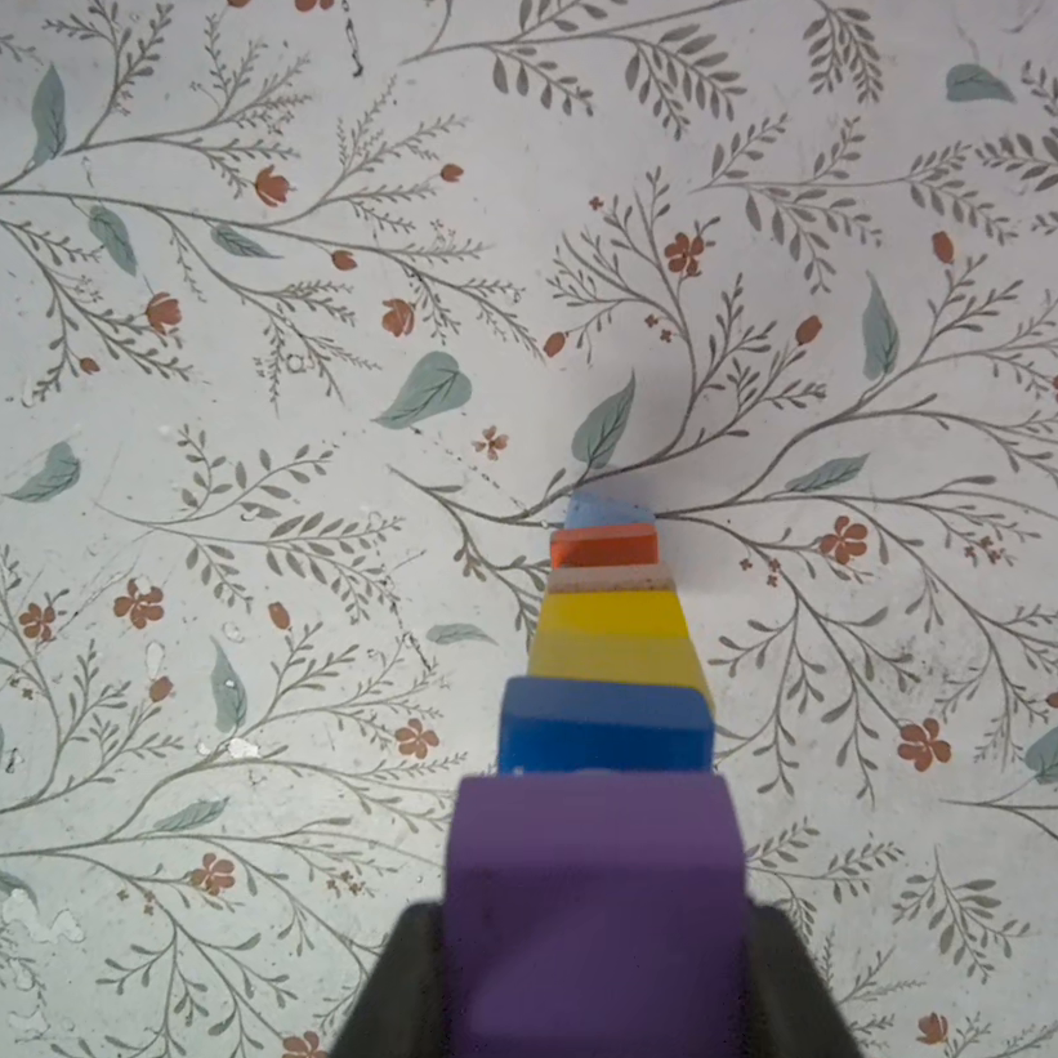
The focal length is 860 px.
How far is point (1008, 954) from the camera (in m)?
0.319
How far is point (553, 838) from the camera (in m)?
0.088
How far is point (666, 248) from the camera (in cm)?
28.5
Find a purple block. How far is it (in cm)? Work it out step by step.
Pixel: (593, 874)
Opposite edges: (445, 942), (743, 940)
Size in pixels = √((743 - 445)² + (942 - 940)²) = 298 px
Physical size ≈ 3.0 cm
Depth = focal length × physical size / size in pixels = 860 × 3.0 / 298 = 8.7 cm
